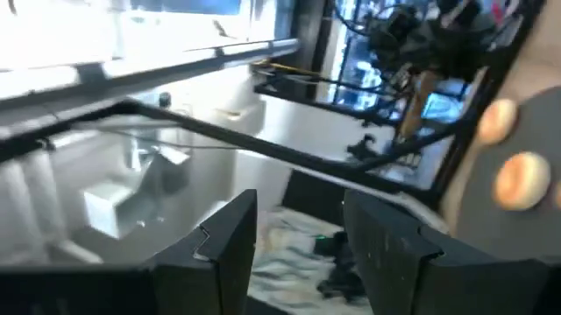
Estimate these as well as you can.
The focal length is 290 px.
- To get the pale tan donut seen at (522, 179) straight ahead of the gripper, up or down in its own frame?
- down
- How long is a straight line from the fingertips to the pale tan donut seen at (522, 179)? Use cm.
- 41.8 centimeters
